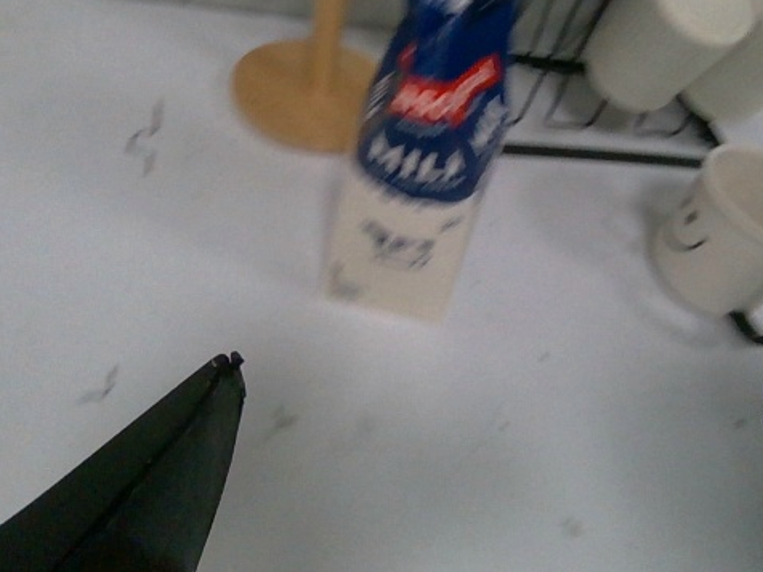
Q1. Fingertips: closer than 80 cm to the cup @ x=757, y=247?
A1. yes

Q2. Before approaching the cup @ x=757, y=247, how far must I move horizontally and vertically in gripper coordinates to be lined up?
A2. right by 18.4 cm / down by 13.1 cm

